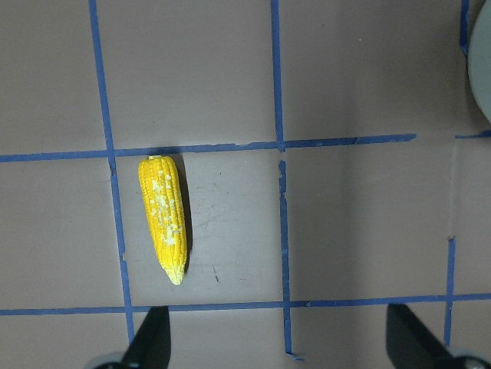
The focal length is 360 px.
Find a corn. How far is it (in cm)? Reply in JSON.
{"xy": [157, 172], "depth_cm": 45.4}
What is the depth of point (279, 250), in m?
0.515
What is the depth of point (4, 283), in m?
0.535
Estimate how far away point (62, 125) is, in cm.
49.0
